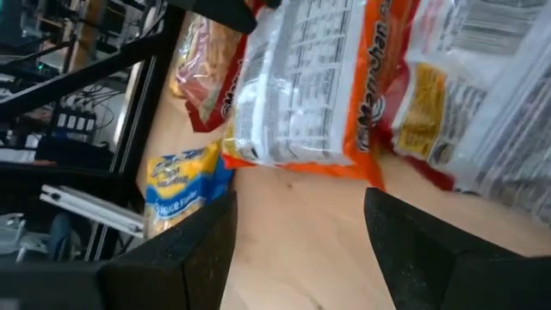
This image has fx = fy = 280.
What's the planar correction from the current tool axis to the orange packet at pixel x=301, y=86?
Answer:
Right by 0.4 cm, up by 3.8 cm
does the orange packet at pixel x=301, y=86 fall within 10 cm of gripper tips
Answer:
Yes
